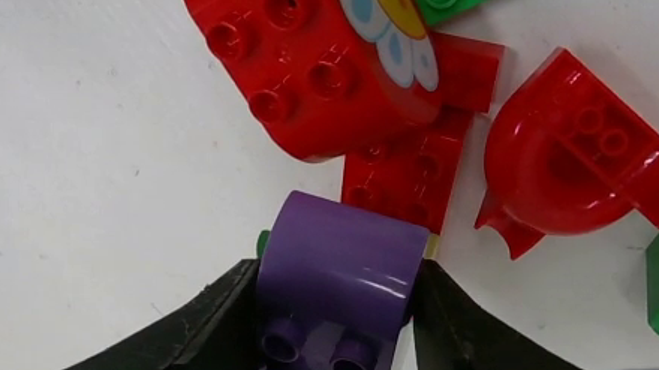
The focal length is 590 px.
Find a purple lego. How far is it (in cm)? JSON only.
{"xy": [340, 264], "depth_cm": 12.1}
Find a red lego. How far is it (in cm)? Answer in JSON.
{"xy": [572, 159], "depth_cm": 14.4}
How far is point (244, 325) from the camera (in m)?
0.12
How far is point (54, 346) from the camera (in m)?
0.35
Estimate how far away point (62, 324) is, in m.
0.33
